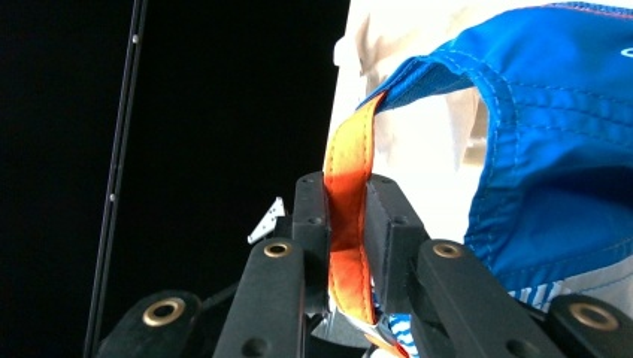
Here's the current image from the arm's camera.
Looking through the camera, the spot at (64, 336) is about 109 centimeters away.
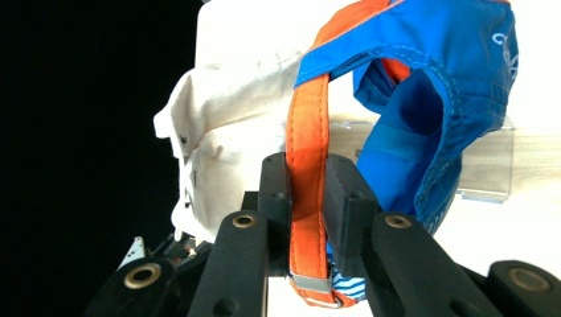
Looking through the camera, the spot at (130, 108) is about 113 centimeters away.
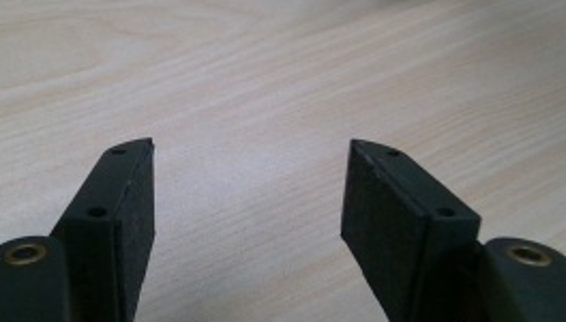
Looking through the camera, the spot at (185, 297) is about 13 centimeters away.
